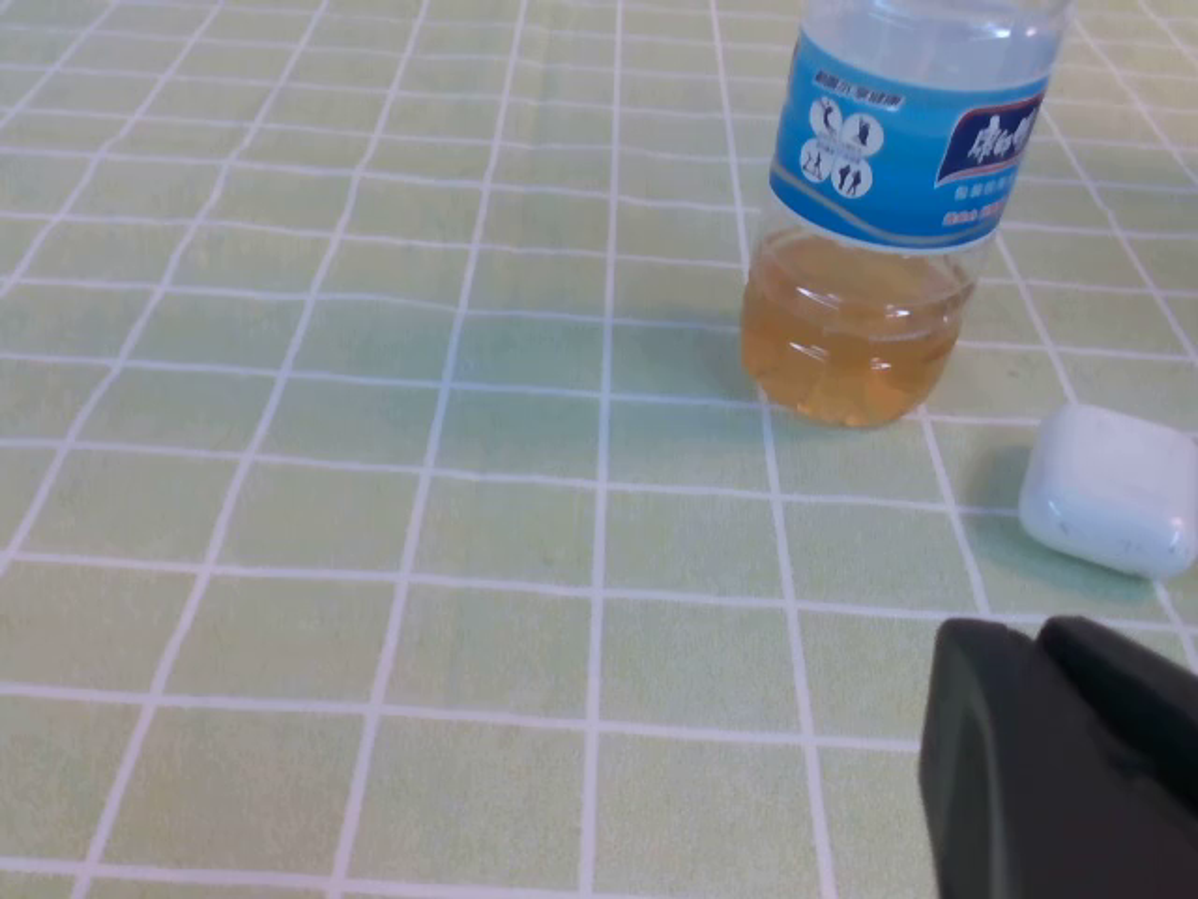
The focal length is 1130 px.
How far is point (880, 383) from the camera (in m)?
0.37
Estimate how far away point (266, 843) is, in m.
0.26
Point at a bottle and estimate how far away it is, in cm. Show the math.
Position in the image: (912, 94)
Opposite edges: (774, 159), (996, 226)
Span in pixels = √((996 − 774)² + (226 − 159)²) = 232 px
Physical span ≈ 6.9 cm
Distance = focal length × physical span / span in pixels = 1130 × 6.9 / 232 = 33.6 cm
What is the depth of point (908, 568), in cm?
34.4
